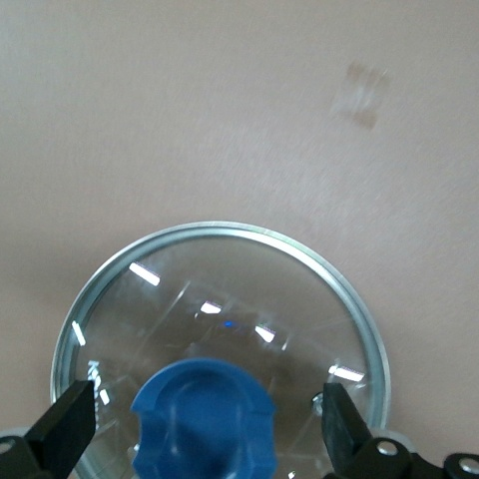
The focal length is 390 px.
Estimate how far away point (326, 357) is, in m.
0.197
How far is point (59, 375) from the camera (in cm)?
20.4
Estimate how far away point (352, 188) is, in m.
0.196
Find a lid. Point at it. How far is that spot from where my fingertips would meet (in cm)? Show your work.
Where the fingertips would meet: at (210, 390), depth ≈ 16.4 cm
Lid: at (235, 293), depth ≈ 20.0 cm
Forward = object depth - fingertip depth = 20.0 - 16.4 = 3.6 cm
Right of the fingertips ≈ 1.1 cm
Down from the fingertips ≈ -3.6 cm
Total distance = √(forward² + right² + down²) = √(3.6² + 1.1² + (-3.6)²) = 5.2 cm
